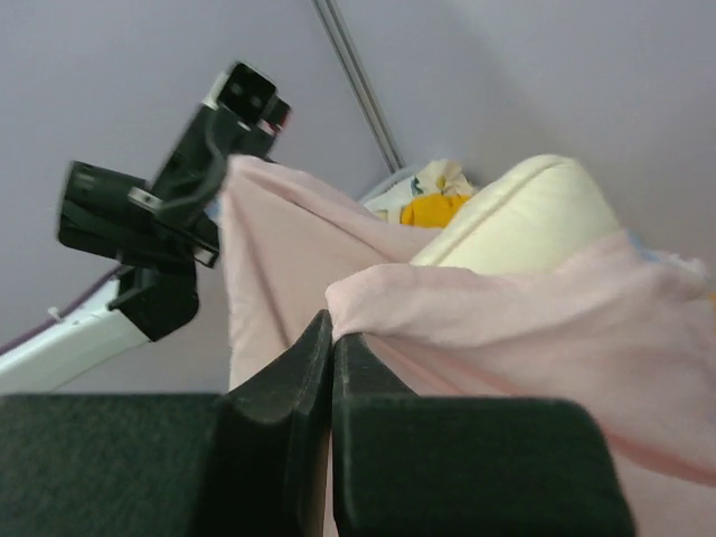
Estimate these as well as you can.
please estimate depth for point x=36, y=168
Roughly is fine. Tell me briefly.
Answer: Estimated at 650 millimeters.
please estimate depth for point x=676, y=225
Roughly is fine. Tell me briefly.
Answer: Estimated at 593 millimeters.
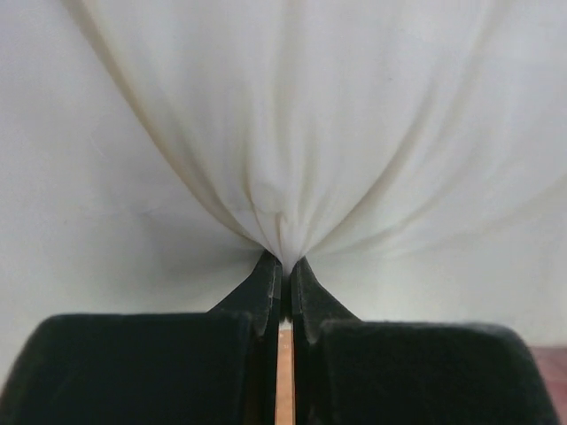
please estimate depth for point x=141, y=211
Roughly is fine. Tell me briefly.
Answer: Estimated at 128 millimeters.
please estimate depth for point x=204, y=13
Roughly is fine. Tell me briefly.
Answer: Estimated at 106 millimeters.
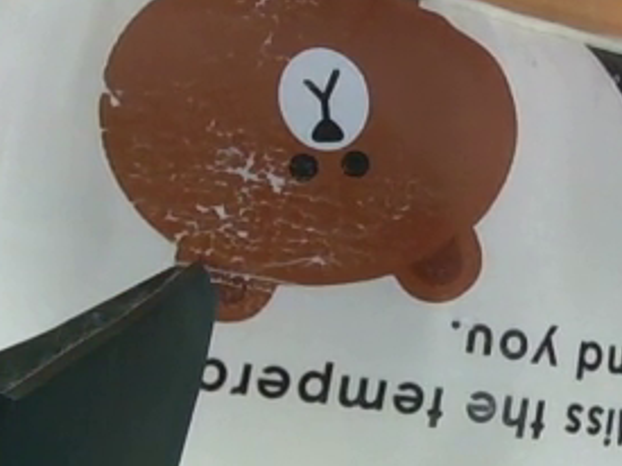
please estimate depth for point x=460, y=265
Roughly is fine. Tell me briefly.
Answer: Estimated at 212 millimeters.
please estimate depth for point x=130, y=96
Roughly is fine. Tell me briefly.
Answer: Estimated at 204 millimeters.
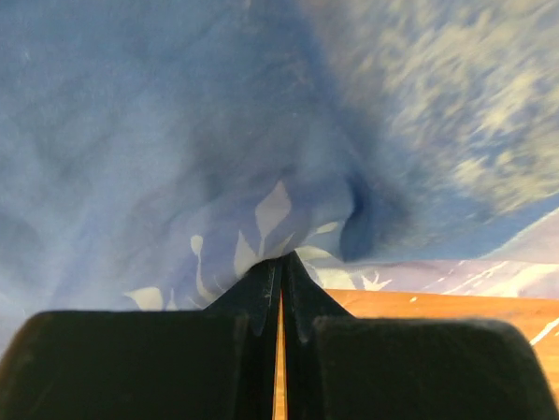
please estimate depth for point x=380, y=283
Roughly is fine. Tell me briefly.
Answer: Estimated at 158 millimeters.
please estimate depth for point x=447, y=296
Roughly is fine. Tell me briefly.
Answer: Estimated at 164 millimeters.
